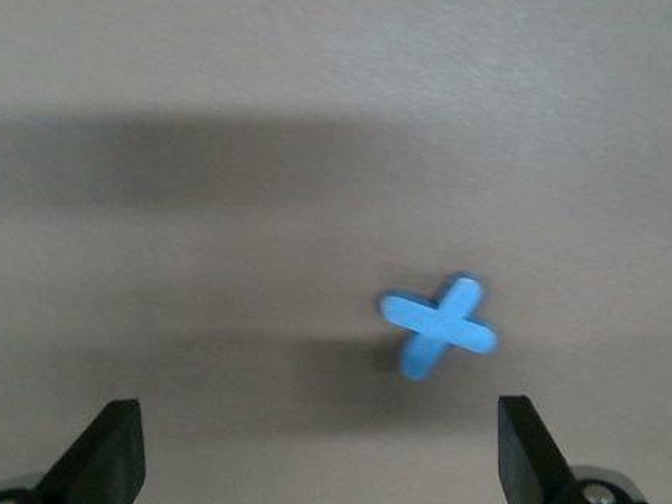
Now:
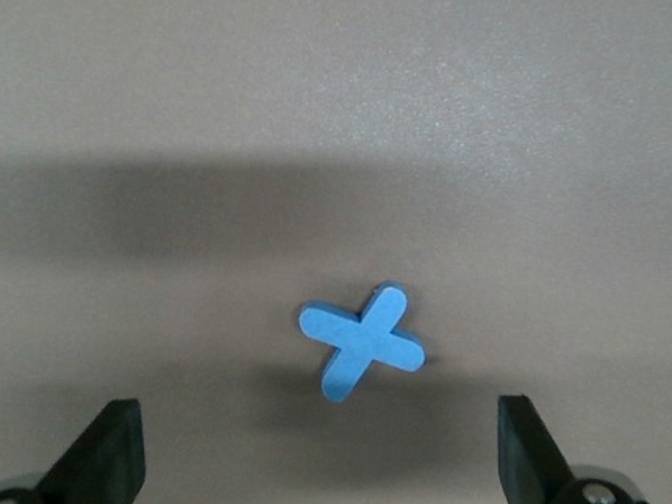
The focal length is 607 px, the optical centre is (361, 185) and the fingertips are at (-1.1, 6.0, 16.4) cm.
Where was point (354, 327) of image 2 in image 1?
[431, 314]
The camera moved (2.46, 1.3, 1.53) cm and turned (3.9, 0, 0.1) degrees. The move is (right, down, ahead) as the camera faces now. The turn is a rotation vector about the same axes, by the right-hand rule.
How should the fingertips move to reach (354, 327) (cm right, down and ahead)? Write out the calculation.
In image 1: (431, 314)
Lens distortion: small
Corrected for the turn = (431, 314) rotated by (-3.9, 0, -0.1) degrees = (432, 358)
Parallax in x = 432 − 354 = 78 px
Pixels from centre = 432 − 361 = 71 px
Depth = (focal length × move right − pixels from centre × move ahead) / parallax = (607 × 2.46 − 71 × 1.53) / 78 = (1493.22 − 108.63) / 78 = 1384.59 / 78 = 17.8 cm
Right of the camera = (x − centre x) × depth / focal length = (354 − 361) × 17.8 / 607 = -0.2 cm
Down from the camera = (y − centre y) × depth / focal length = (327 − 185) × 17.8 / 607 = 4.2 cm
From the fingertips = (right, down, depth) − fingertips = (-0.2, 4.2, 17.8) − (-1.1, 6.0, 16.4) = (0.9, -1.8, 1.4) cm
Between the fingers? no
